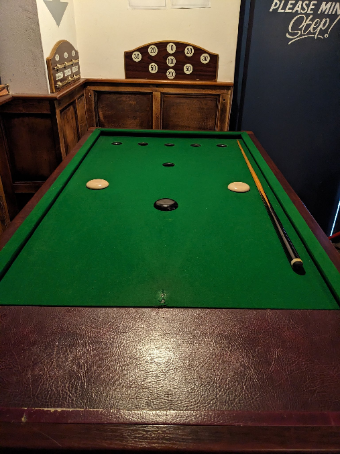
What's the camera's distance to the number plaque at column 171, row 62? 9.7 ft
Is the wooden wall panel at column 190, row 112 further back in the scene than the surface at column 51, row 226? Yes
What's the distance between the number plaque at column 171, row 62 and the wooden wall panel at column 190, row 112? 1.1 ft
Farther one, the surface at column 12, row 119 or the surface at column 54, row 223? The surface at column 12, row 119
Is the surface at column 91, row 273 more distant from the camera than 7 ft? No
What is the true 3D distance from the surface at column 12, row 119 to the surface at column 54, row 223? 3.8 ft
